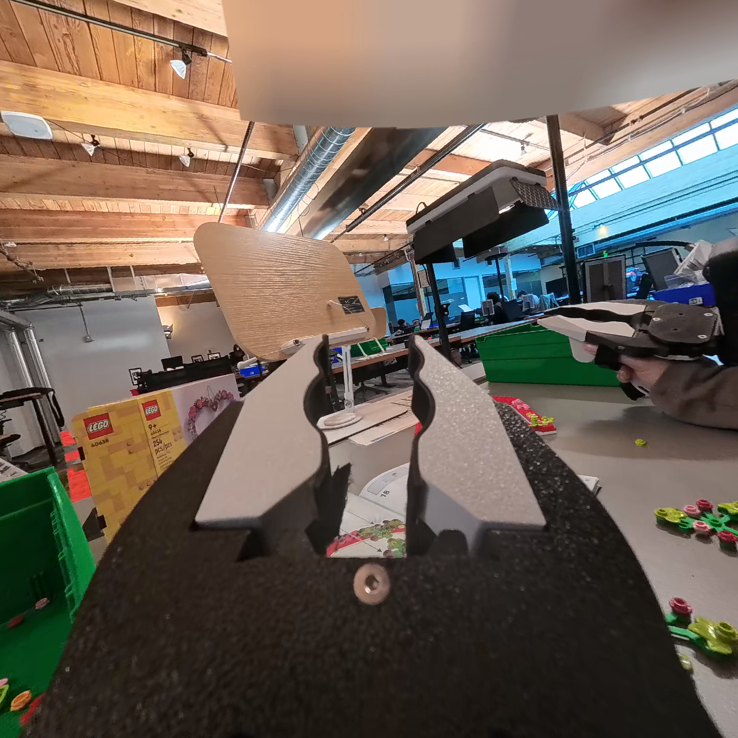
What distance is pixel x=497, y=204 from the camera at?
60.0 centimeters
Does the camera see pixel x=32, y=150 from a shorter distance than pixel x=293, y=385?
no
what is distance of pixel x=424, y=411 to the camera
9.8 centimeters
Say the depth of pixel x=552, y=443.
34.4 centimeters
